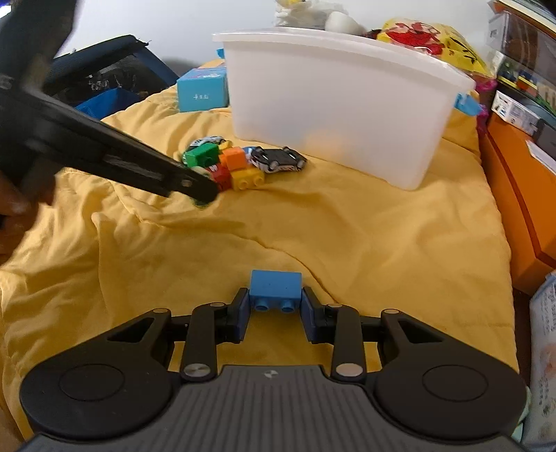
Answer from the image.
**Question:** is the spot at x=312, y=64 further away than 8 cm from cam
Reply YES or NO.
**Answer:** YES

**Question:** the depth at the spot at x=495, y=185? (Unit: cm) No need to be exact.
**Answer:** Approx. 26 cm

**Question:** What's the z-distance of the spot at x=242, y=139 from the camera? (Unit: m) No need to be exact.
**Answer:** Approx. 0.31 m

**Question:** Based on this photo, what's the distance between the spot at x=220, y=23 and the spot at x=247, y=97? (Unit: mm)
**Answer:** Approx. 733 mm

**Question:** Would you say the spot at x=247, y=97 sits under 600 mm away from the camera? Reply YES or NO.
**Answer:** YES

